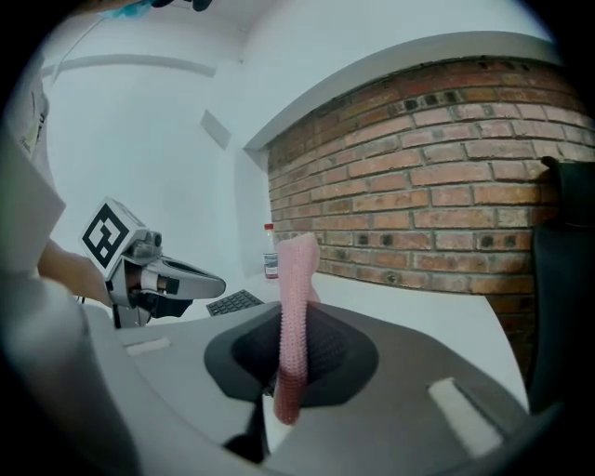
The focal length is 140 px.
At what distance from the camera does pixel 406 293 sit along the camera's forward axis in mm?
329

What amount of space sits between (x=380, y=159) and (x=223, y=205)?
766mm

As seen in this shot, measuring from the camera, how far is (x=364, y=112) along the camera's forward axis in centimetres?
37.2

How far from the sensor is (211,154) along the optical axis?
26.78 inches

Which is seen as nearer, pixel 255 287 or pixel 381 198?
pixel 381 198

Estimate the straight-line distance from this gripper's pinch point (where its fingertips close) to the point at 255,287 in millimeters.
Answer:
437

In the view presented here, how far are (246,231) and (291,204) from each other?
10.96 inches

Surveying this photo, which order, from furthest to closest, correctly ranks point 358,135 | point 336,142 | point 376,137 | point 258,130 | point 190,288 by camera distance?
point 258,130 → point 336,142 → point 358,135 → point 376,137 → point 190,288

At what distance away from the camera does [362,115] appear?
0.381 metres

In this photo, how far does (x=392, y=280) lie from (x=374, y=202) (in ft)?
0.838

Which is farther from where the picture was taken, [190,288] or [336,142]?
[336,142]

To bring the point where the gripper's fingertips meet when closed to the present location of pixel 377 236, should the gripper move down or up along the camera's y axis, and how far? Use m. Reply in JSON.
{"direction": "up", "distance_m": 0.044}

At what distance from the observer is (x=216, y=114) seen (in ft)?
1.833

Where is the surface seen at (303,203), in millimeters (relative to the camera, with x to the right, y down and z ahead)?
(22, -137, 616)

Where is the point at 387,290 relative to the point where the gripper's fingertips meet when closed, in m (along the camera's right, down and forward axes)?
(0.277, 0.120, 0.262)

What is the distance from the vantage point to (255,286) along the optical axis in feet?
1.631

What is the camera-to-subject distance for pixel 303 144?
0.578 metres

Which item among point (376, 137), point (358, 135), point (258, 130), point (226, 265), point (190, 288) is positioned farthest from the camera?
point (226, 265)

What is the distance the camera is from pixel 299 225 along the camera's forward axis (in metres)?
0.644

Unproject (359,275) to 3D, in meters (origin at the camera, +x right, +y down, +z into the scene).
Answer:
(0.216, 0.149, 0.464)

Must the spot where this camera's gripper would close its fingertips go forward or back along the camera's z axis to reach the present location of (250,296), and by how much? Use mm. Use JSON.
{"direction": "forward", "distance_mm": 262}

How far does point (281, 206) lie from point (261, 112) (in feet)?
1.538

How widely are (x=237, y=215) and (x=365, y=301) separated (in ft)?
2.192

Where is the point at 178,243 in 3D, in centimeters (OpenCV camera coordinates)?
(-60.5, 4.7, 58.3)

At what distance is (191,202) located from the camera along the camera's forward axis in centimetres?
62.7

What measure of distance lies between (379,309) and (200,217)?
0.855 meters
